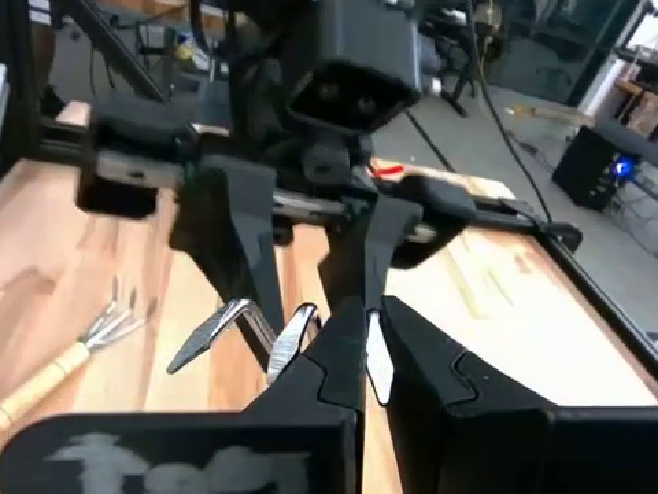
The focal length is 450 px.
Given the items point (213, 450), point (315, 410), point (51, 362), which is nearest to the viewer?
point (213, 450)

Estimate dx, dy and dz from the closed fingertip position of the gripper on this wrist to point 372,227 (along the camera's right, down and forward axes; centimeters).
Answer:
(0.7, -2.7, 8.9)

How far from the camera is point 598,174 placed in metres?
3.186

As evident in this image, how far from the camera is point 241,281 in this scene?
0.170 metres

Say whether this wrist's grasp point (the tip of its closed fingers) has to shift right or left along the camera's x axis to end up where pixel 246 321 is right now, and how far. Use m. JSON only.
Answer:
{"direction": "left", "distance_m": 0.043}

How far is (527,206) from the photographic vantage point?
749 mm

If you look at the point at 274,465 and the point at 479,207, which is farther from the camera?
the point at 479,207

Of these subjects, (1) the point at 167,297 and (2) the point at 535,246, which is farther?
(2) the point at 535,246

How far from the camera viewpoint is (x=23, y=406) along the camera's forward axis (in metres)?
0.290

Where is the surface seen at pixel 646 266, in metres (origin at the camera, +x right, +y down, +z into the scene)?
(2.007, 0.125, 2.763)

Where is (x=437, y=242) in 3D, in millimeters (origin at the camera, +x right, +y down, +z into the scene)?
(59, -3, 242)

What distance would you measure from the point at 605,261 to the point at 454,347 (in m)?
3.078

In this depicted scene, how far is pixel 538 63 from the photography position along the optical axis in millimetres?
4755

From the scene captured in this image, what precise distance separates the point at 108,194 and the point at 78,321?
23.0cm

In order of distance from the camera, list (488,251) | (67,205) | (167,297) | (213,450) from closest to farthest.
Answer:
(213,450) < (167,297) < (67,205) < (488,251)

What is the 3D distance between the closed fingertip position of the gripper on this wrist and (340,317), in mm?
21

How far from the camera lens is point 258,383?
36.3cm

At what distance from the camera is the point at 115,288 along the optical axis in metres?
0.400

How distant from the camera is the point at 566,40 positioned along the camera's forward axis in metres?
4.614

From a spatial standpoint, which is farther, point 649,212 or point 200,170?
point 649,212

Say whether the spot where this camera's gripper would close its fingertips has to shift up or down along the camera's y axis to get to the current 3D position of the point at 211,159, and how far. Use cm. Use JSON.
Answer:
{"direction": "up", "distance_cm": 5.1}

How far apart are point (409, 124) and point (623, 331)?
10.978ft

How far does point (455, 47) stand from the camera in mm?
4490

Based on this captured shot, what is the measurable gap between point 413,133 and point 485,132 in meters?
0.965

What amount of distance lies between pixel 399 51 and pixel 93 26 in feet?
1.337

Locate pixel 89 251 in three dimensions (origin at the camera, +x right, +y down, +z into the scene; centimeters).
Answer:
(-22.7, 0.4, 42.7)

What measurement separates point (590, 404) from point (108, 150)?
0.485m
